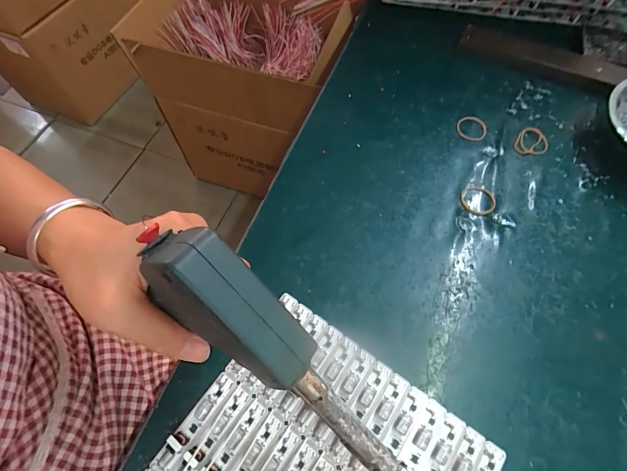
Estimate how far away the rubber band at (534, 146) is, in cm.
35.6
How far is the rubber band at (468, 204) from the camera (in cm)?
32.2
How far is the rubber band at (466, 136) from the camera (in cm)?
36.6
